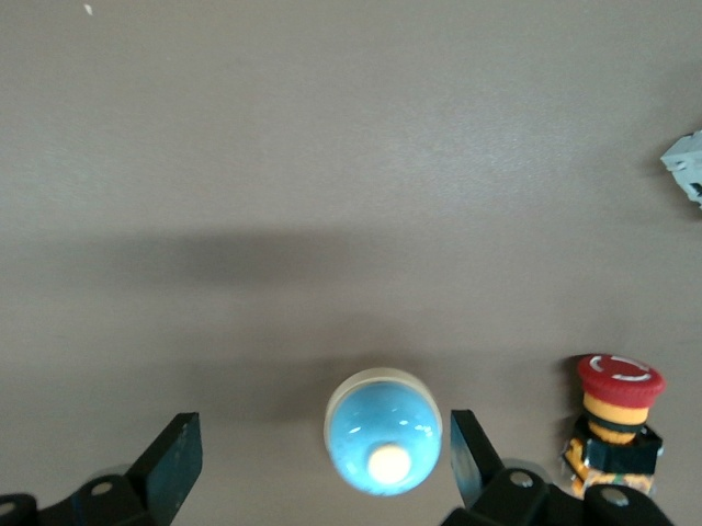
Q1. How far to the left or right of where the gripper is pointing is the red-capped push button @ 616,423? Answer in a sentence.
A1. The side offset from the fingertips to the red-capped push button @ 616,423 works out to 14.3 cm right.

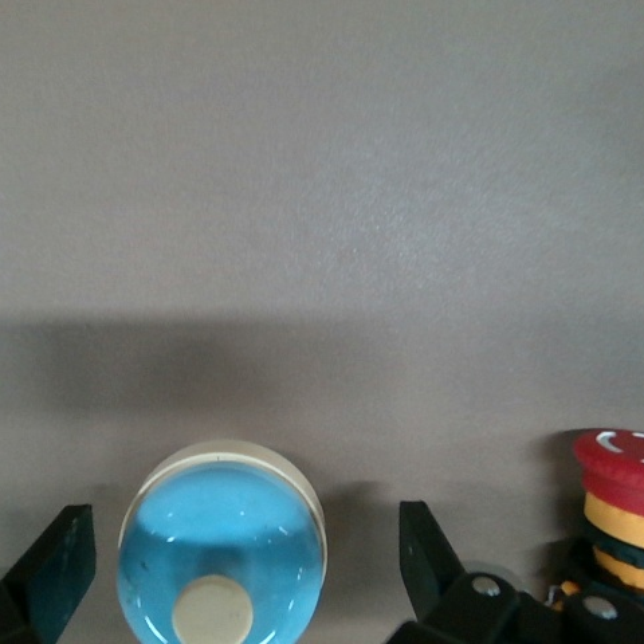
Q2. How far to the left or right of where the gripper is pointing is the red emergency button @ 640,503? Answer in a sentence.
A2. The side offset from the fingertips to the red emergency button @ 640,503 works out to 10.5 cm right.

